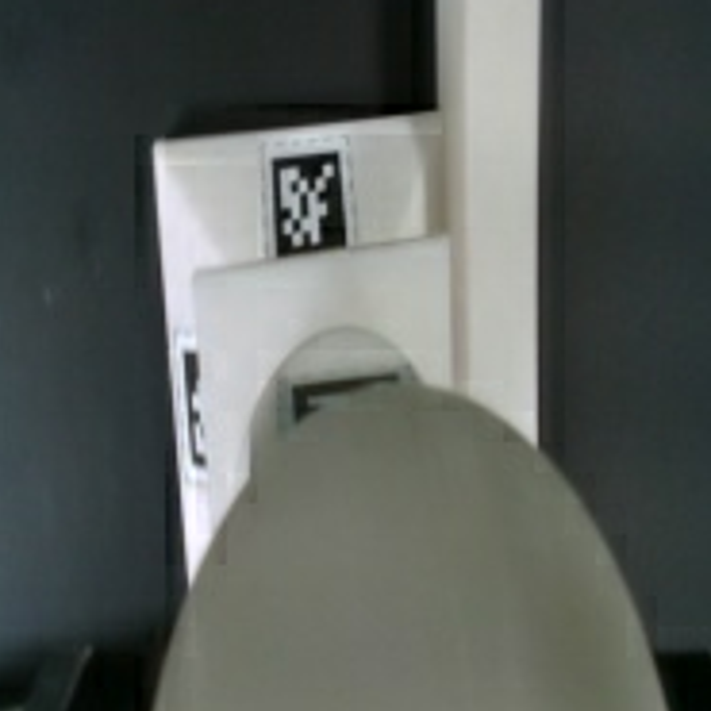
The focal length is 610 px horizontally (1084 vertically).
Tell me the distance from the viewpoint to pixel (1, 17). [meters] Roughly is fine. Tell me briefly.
Looking through the camera, pixel (1, 17) is about 0.17 meters away.
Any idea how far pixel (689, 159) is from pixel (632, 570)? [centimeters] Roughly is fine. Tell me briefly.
distance from pixel (689, 159) to pixel (632, 570) is roughly 8 centimeters
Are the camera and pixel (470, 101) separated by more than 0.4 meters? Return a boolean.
false
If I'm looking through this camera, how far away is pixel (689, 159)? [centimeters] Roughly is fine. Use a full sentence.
In this image, the depth of pixel (689, 159) is roughly 20 centimeters.
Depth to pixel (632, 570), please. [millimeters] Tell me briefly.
The depth of pixel (632, 570) is 218 millimeters.
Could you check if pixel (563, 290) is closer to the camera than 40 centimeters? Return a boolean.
true
